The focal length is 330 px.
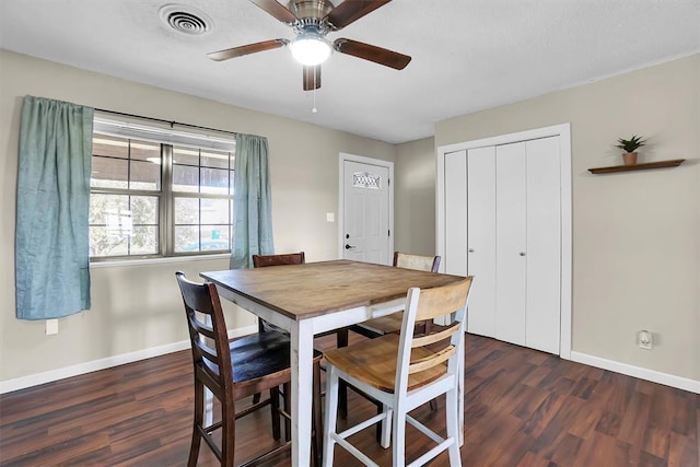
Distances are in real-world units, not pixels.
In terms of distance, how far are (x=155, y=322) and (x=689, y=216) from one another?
13.9 ft

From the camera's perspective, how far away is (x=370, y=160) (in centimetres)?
464

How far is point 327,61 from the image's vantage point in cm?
246

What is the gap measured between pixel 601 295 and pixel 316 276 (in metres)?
2.41

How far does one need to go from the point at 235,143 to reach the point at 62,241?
5.30 feet

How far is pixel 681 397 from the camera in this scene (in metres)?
2.23

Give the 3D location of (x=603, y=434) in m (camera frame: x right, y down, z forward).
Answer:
(1.40, 1.11, 1.82)

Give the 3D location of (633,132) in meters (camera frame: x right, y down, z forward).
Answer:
(2.18, -0.77, 2.53)

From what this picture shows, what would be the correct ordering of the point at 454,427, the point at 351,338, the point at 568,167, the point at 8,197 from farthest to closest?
1. the point at 351,338
2. the point at 568,167
3. the point at 8,197
4. the point at 454,427

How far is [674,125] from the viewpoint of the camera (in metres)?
2.37

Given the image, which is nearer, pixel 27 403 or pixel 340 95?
pixel 27 403

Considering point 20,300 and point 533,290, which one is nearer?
point 20,300

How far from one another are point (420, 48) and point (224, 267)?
8.48ft

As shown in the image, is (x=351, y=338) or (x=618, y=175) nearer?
(x=618, y=175)

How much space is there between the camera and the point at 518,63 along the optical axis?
244 centimetres

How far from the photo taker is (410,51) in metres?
2.27

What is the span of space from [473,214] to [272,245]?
2120 mm

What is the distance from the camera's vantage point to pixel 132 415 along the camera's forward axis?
6.61 feet

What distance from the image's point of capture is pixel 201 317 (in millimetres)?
2166

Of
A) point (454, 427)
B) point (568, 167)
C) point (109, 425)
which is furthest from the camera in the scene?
point (568, 167)

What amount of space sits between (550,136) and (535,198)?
1.84ft

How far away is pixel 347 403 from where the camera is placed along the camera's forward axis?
2.08m

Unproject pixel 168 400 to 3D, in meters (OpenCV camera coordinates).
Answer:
(-1.20, 1.11, 2.18)
